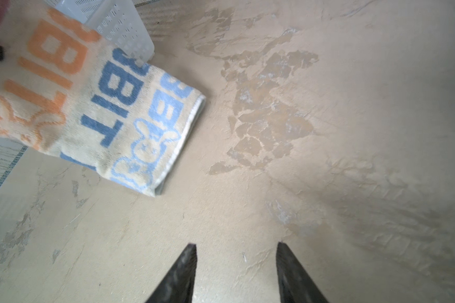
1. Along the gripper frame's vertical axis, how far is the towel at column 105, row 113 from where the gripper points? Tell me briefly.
It's 1.3 in up in the gripper's frame.
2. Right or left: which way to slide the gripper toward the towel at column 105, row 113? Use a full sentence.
To grasp the towel at column 105, row 113, the jaws have to slide left.
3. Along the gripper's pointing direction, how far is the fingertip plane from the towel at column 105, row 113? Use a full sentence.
The remaining forward travel before the fingers are even with the towel at column 105, row 113 is 5.8 in.
